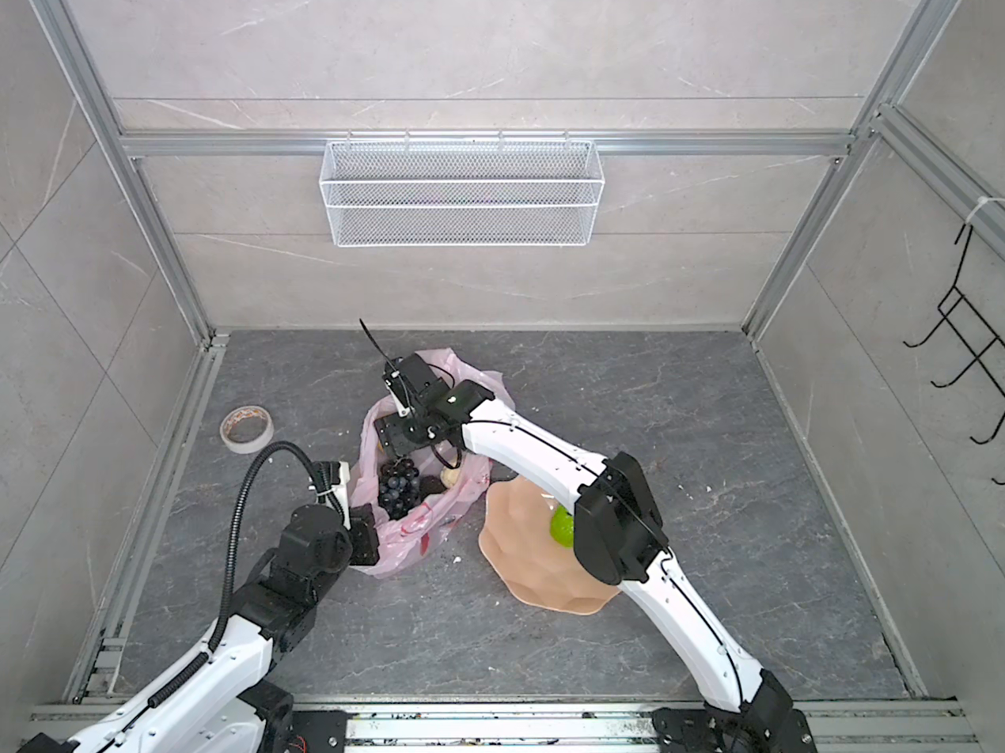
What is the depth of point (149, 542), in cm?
95.4
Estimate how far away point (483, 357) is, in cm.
118.9
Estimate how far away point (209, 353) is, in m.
1.226
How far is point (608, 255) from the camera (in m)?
1.127
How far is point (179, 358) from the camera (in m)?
1.171
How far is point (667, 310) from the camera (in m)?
1.235
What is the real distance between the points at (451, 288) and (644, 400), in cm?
44.3
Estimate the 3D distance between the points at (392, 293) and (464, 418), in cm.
54.2
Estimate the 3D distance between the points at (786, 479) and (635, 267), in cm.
47.6
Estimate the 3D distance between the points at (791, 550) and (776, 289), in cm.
52.1
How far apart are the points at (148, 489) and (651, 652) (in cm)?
89.2
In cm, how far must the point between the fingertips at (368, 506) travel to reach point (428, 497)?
9.2
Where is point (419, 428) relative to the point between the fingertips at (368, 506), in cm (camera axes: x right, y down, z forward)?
7.7, -11.9, -3.2
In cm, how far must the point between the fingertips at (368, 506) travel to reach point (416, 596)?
15.9
